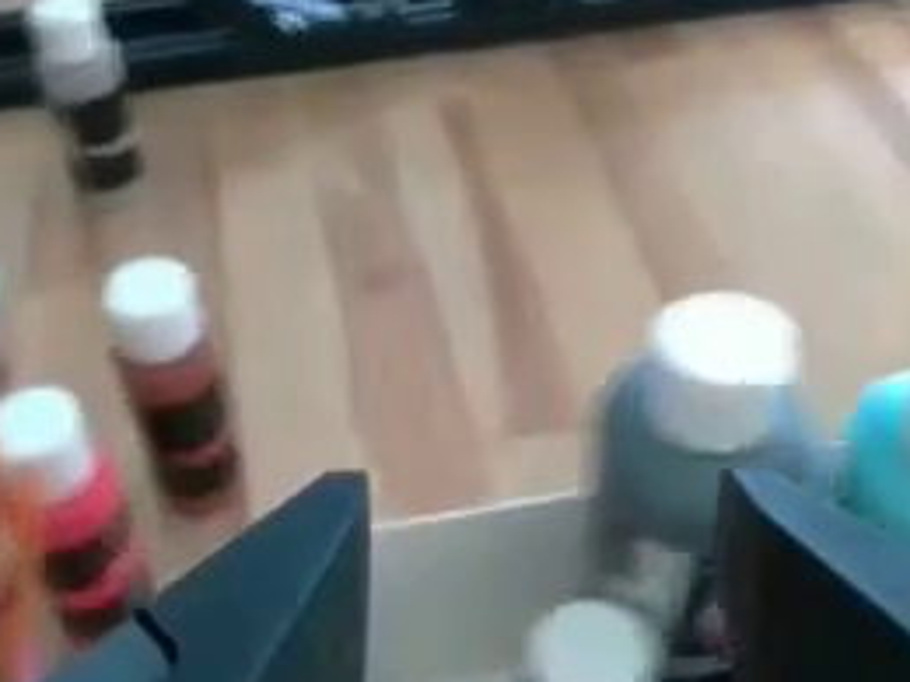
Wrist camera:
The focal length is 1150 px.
Edge to edge, the brownish-orange paint bottle spans 3.1 cm.
Checking the brownish-orange paint bottle against the white cap at (726, 337), the one with less depth is the white cap.
To fit around the white cap at (726, 337), the fingers should spread 3.1 cm.
